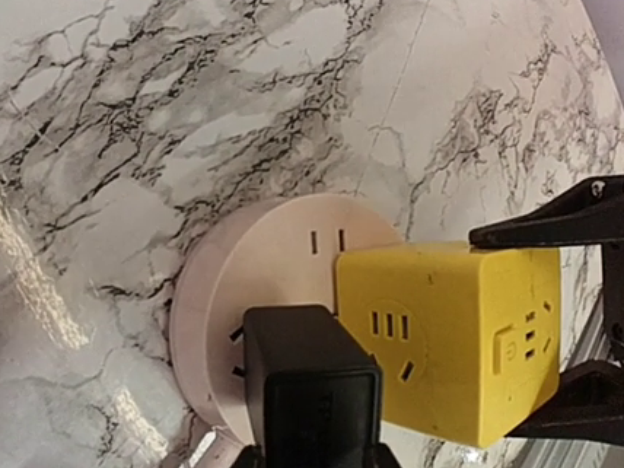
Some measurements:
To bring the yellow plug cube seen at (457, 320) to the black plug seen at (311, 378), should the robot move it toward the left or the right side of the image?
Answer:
Left.
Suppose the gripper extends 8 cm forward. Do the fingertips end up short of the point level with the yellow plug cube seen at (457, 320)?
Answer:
No.
